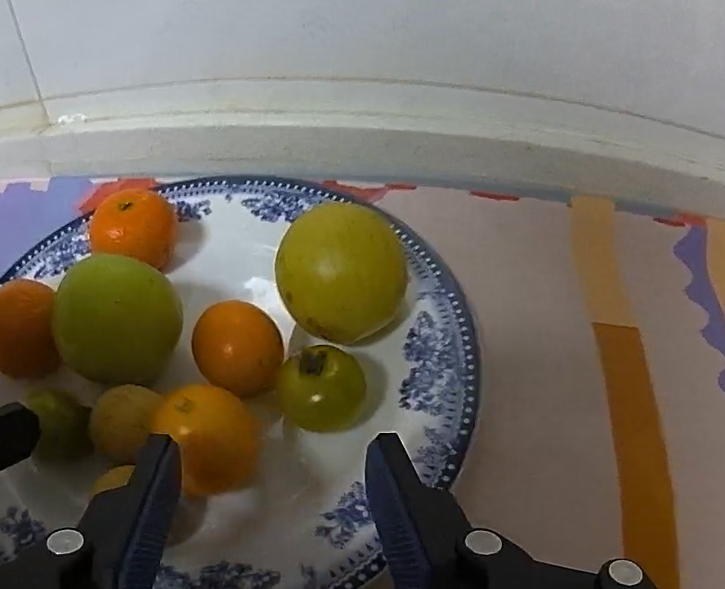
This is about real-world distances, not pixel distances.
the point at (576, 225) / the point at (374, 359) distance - 13.2 cm
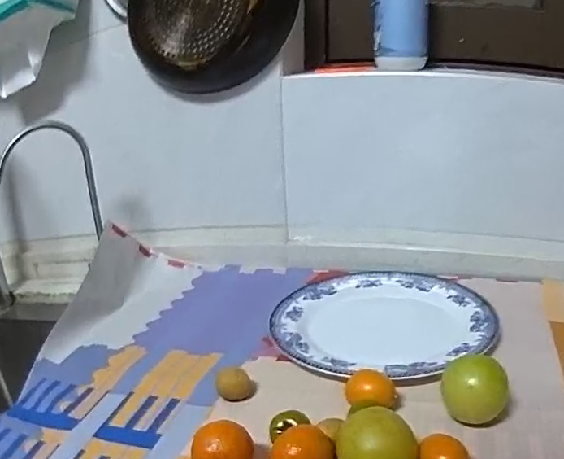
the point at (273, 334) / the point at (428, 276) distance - 20.4 cm
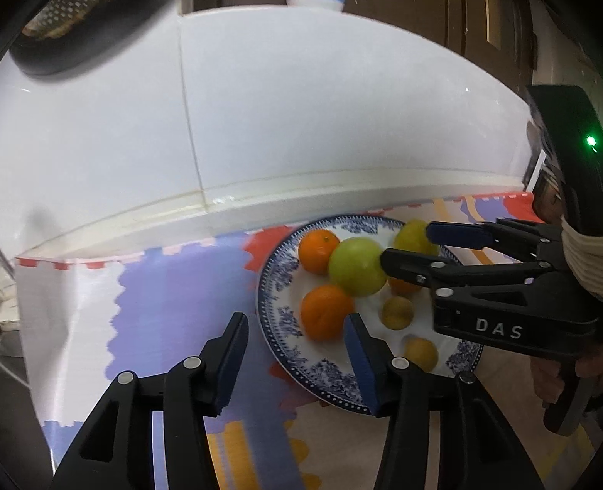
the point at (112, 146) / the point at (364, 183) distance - 28.5 cm
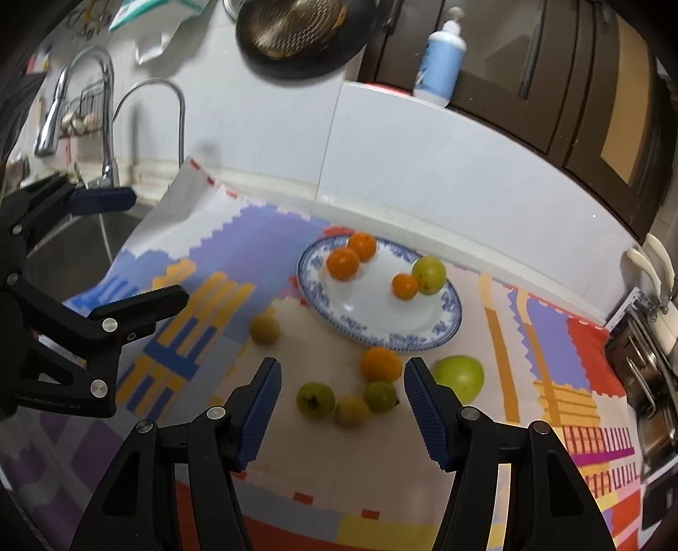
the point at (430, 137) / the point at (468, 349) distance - 29.9 cm
